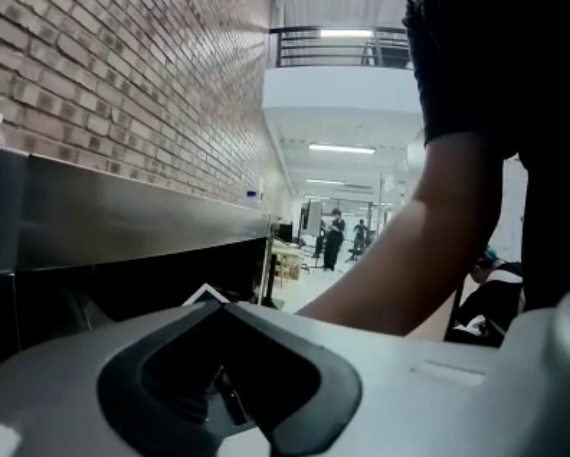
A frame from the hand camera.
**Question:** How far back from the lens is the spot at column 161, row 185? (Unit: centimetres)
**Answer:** Roughly 86.2 cm.

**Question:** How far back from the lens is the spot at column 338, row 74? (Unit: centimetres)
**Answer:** Roughly 245.9 cm.

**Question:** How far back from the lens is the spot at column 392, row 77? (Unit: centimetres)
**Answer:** Roughly 240.3 cm.

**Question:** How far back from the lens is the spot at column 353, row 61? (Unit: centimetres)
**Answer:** Roughly 265.3 cm.

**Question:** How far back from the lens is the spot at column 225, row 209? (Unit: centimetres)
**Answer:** Roughly 38.1 cm.

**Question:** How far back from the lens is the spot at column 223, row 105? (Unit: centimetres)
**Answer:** Roughly 141.3 cm.

